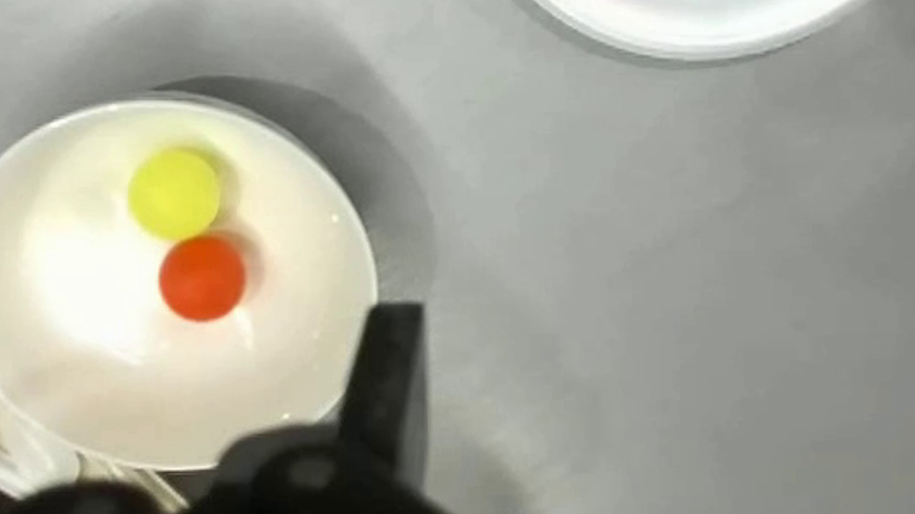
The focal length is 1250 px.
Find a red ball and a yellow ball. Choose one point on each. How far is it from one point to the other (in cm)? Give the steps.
Red ball: pixel (203, 269), depth ≈ 55.9 cm
Yellow ball: pixel (172, 184), depth ≈ 54.2 cm
Offset across the image ≈ 3.9 cm
Depth offset = 55.9 − 54.2 = 1.7 cm
Total distance = √(offset across the image² + depth offset²) = √(3.9² + 1.7²) = 4.3 cm
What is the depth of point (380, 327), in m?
0.148
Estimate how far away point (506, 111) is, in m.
0.584
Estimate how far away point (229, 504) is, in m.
0.117
